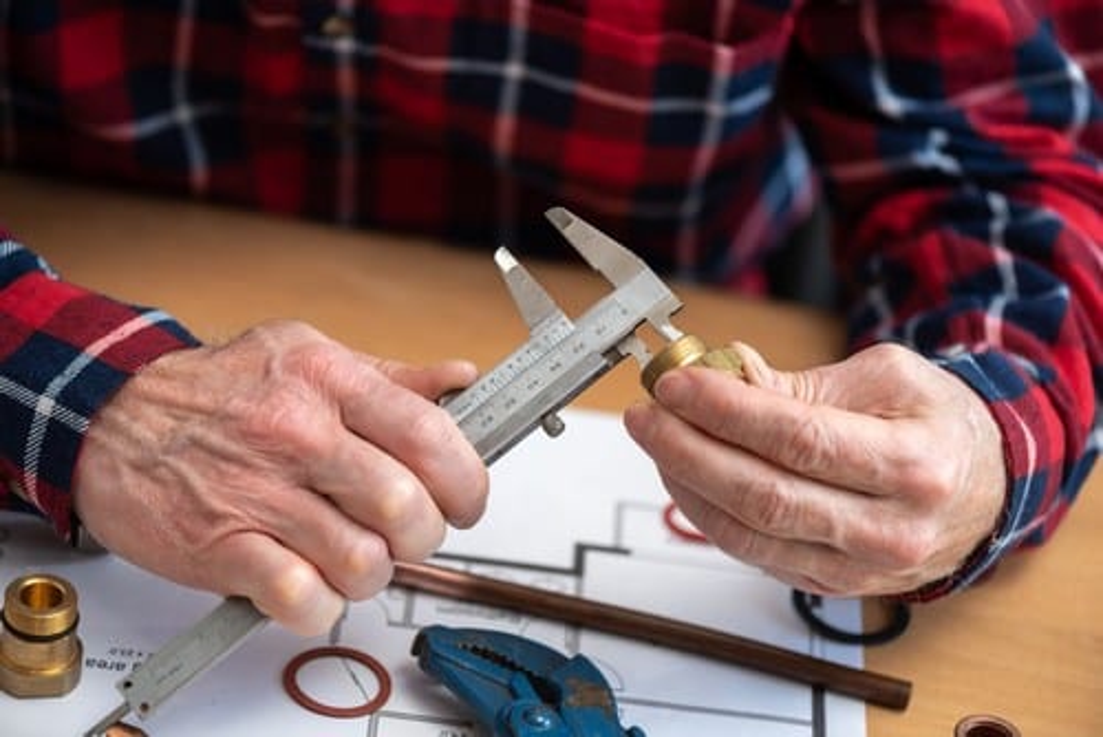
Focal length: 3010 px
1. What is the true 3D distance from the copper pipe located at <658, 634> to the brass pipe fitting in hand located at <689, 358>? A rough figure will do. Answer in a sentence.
The brass pipe fitting in hand located at <689, 358> lies at a distance from the copper pipe located at <658, 634> of about 0.11 m.
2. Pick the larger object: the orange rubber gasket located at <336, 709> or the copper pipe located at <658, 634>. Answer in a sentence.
Measured along its longest side, the larger of the orange rubber gasket located at <336, 709> and the copper pipe located at <658, 634> is the copper pipe.
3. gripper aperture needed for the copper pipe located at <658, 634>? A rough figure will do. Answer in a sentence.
The true width of the copper pipe located at <658, 634> is 0.01 m.
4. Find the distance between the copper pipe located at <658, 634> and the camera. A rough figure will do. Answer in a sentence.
The distance between the lens and the copper pipe located at <658, 634> is 0.98 m.
